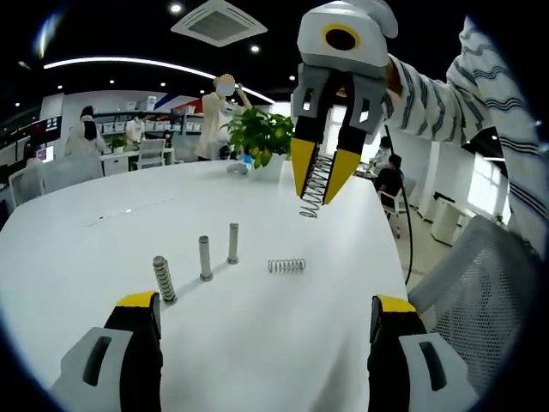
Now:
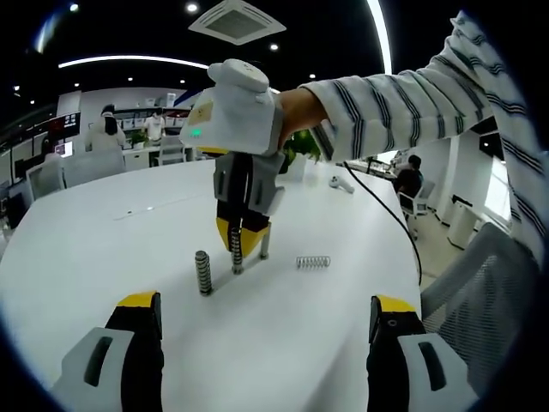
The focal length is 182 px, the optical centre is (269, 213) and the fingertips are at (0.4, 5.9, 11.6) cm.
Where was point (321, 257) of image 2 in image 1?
[295, 260]
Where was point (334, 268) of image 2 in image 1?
[311, 270]
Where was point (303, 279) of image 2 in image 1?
[278, 283]
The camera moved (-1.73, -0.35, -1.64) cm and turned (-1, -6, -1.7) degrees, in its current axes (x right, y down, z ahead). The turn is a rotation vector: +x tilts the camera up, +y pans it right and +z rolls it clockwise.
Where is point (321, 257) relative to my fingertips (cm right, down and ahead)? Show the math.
Same point in image 1: (295, 260)
Lens distortion: small
With the camera's turn undone = (295, 260) rotated by (1, 6, 1.7) degrees = (313, 259)
Parallax in x = 313 − 321 = -8 px, too small to triangulate
Estimated depth ≈ 27.5 cm
Right of the camera ≈ 8.2 cm
Down from the camera ≈ 7.0 cm
From the fingertips = (right, down, depth) − fingertips = (8.2, 7.0, 27.5) − (0.4, 5.9, 11.6) = (7.8, 1.1, 15.9) cm
Would closing now pinch that exact spot? no
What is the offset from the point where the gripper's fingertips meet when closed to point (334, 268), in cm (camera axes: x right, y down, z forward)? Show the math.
Same point in image 1: (311, 270)
Lens distortion: small
With the camera's turn undone = (311, 270) rotated by (1, 6, 1.7) degrees = (330, 270)
Parallax in x = 330 − 334 = -4 px, too small to triangulate
Estimated depth ≈ 26.4 cm
Right of the camera ≈ 10.2 cm
Down from the camera ≈ 8.6 cm
From the fingertips = (right, down, depth) − fingertips = (10.2, 8.6, 26.4) − (0.4, 5.9, 11.6) = (9.8, 2.7, 14.8) cm
Would closing now pinch that exact spot? no
